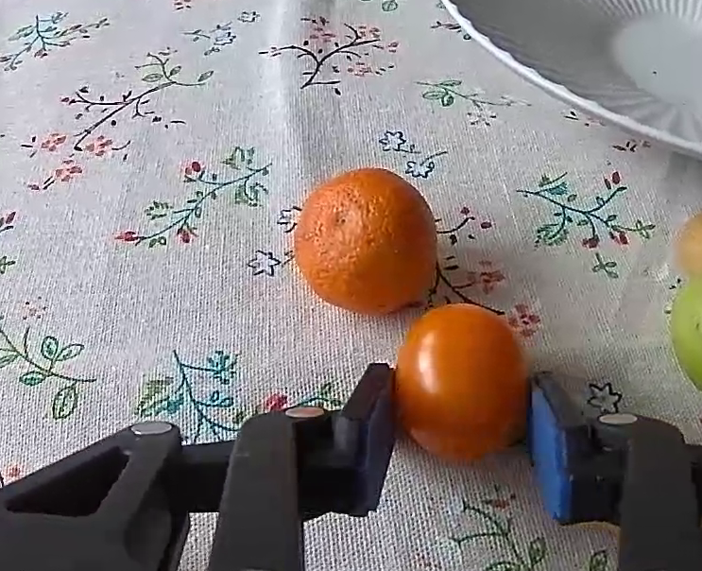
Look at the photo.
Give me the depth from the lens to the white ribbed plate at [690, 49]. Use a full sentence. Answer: The white ribbed plate at [690, 49] sits 0.253m from the camera.
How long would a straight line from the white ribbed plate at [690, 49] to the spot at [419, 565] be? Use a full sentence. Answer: The distance of the white ribbed plate at [690, 49] from the spot at [419, 565] is about 0.228m.
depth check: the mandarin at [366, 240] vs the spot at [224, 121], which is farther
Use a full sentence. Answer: As for the mandarin at [366, 240] and the spot at [224, 121], the farther away is the spot at [224, 121].
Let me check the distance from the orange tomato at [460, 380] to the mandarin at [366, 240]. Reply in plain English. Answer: Straight-line distance, the orange tomato at [460, 380] to the mandarin at [366, 240]: 0.042m.
